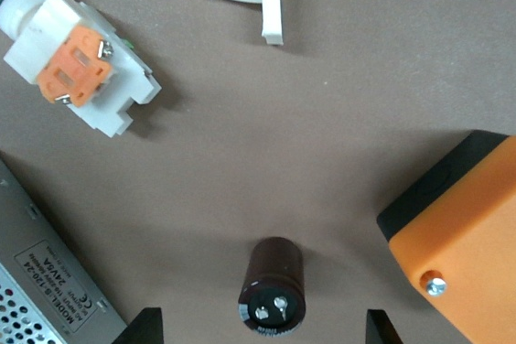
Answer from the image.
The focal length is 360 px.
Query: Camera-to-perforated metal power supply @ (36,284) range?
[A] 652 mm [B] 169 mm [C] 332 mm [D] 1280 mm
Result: [B]
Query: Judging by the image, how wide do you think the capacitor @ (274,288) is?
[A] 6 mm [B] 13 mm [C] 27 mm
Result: [C]
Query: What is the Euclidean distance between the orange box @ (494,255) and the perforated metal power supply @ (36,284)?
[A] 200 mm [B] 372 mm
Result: [A]
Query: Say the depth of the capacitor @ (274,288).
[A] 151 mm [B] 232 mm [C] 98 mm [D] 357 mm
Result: [A]
